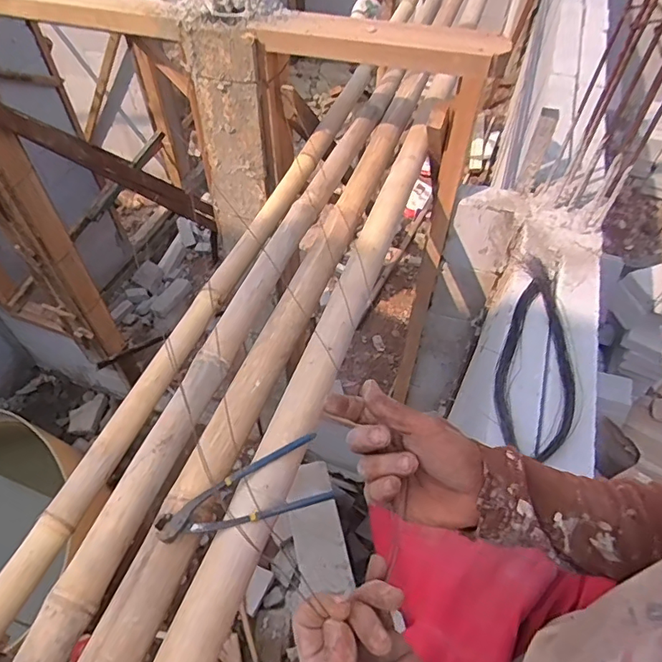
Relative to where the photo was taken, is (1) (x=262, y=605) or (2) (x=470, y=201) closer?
(2) (x=470, y=201)

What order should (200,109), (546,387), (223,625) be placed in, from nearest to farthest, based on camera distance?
(223,625) < (546,387) < (200,109)

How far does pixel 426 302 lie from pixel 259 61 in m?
0.794

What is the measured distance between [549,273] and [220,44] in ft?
2.710

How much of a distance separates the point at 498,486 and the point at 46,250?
209.7 centimetres

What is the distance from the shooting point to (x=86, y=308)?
2.310 meters

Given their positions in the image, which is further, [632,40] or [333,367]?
[632,40]

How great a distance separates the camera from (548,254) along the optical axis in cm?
104.4

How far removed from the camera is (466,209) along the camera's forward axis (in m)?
1.188

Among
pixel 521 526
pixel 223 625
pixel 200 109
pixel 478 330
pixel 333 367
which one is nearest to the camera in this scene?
pixel 521 526

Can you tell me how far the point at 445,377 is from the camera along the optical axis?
1737mm

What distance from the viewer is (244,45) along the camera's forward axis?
3.298ft

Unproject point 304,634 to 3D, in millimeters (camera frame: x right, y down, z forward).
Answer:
(-17, 191, 313)

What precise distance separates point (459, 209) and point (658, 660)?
1.041 metres

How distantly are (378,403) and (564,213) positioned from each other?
92.5 cm

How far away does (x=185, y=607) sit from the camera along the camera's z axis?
0.541m

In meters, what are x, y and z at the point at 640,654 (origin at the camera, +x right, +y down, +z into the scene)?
(0.166, 0.175, 0.279)

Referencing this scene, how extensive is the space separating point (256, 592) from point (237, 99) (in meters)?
2.327

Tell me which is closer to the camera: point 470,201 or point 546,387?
point 546,387

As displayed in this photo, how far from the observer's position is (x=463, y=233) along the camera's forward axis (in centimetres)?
123.8

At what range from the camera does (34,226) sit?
186.1 centimetres

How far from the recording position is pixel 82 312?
2307mm

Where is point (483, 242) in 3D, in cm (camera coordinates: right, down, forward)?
(37.4, -21.9, 123.5)
